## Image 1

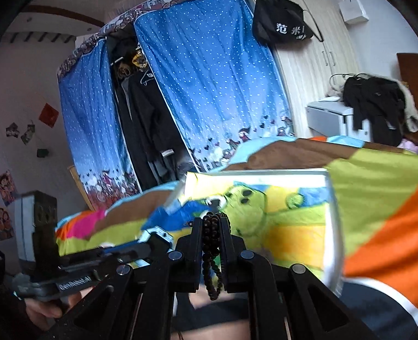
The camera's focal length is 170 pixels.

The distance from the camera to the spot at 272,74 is 78.3 cm.
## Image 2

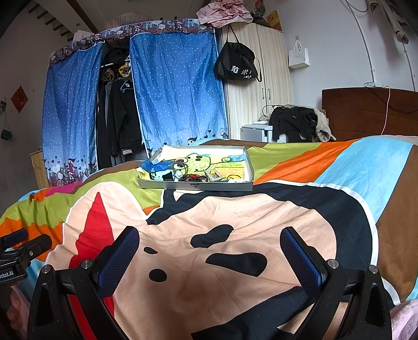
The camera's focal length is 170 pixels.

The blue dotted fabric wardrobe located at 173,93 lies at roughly 117.5 cm from the camera.
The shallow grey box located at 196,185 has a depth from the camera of 46.8 cm.
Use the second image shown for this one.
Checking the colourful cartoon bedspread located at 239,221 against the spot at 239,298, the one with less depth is the spot at 239,298.
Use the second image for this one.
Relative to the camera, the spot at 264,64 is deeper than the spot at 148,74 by 19.8 cm.
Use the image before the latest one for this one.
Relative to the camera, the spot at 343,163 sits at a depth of 31.7 cm.
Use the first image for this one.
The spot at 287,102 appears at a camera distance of 88.6 cm.
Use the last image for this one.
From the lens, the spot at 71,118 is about 97.4 cm away.
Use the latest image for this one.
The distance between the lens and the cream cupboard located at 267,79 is 131.3 cm.
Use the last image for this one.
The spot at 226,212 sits 39.9 cm from the camera.
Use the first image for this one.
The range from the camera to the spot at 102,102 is 91.0 cm.
